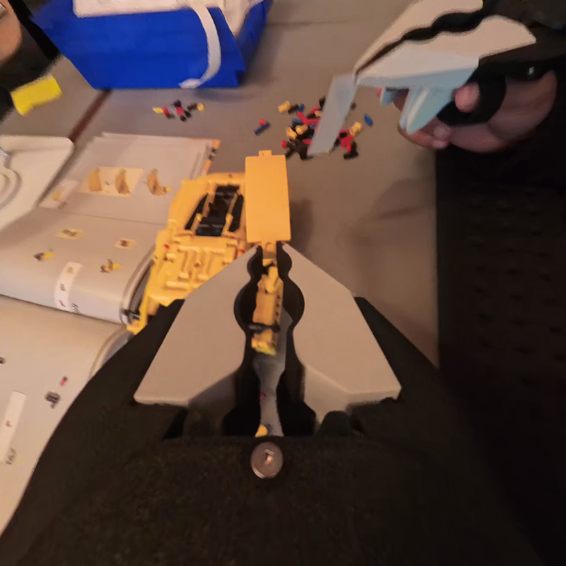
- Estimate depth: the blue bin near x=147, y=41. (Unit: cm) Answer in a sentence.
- Along the camera's viewing axis, the blue bin near x=147, y=41 is 34.7 centimeters out.
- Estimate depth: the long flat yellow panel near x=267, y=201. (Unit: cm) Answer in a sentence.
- Along the camera's viewing axis, the long flat yellow panel near x=267, y=201 is 14.6 centimeters out.
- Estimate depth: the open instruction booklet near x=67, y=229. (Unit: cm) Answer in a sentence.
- Along the camera's viewing axis, the open instruction booklet near x=67, y=229 is 29.5 centimeters out.
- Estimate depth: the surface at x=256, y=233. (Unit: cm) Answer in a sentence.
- Along the camera's viewing axis, the surface at x=256, y=233 is 14.5 centimeters out.
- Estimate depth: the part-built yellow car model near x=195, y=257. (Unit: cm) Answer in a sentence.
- Along the camera's viewing axis, the part-built yellow car model near x=195, y=257 is 21.0 centimeters out.
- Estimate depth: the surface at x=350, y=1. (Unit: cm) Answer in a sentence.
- Along the camera's viewing axis, the surface at x=350, y=1 is 46.2 centimeters out.
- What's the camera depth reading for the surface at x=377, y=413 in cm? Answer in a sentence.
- In camera coordinates, the surface at x=377, y=413 has a depth of 6.4 centimeters.
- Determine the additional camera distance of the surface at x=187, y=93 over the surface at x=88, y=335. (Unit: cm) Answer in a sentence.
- Along the optical axis, the surface at x=187, y=93 is offset behind the surface at x=88, y=335 by 16.2 centimeters.
